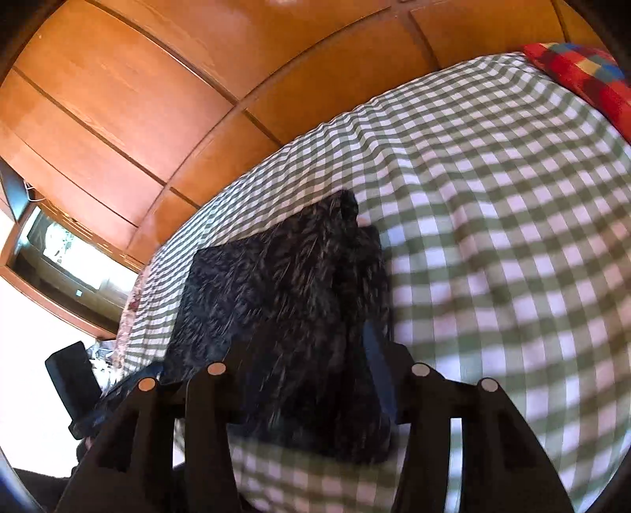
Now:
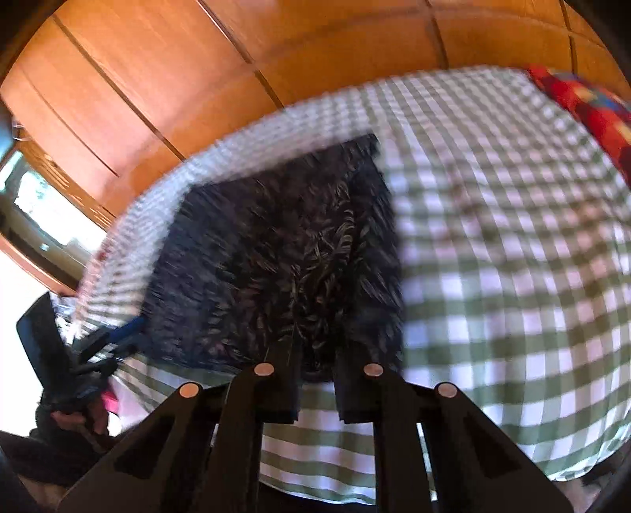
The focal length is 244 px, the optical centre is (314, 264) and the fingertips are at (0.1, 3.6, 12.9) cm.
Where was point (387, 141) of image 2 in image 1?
[382, 177]
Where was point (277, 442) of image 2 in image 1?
[292, 498]
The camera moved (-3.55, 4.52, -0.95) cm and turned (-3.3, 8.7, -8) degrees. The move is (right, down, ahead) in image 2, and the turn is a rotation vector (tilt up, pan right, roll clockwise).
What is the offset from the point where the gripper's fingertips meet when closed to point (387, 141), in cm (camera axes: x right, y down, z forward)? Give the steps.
Match in image 1: (382, 177)
Lens distortion: too large to triangulate
Estimated depth ≈ 23.8 cm
Right of the camera ≈ 8.2 cm
Down from the camera ≈ -13.8 cm
From the fingertips = (right, down, depth) - fingertips = (8.2, -13.8, 23.8) - (0.1, 3.6, 12.9) = (8.1, -17.4, 10.9) cm
Would closing now pinch that exact spot? no
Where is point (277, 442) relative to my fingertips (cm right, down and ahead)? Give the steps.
Match in image 1: (292, 498)
Lens distortion: too large to triangulate
Estimated depth ≈ 13.8 cm
Right of the camera ≈ -2.6 cm
Down from the camera ≈ 12.7 cm
From the fingertips = (right, down, depth) - fingertips = (-2.6, 12.7, 13.8) - (0.1, 3.6, 12.9) = (-2.7, 9.1, 0.9) cm
Would closing now pinch that exact spot? no
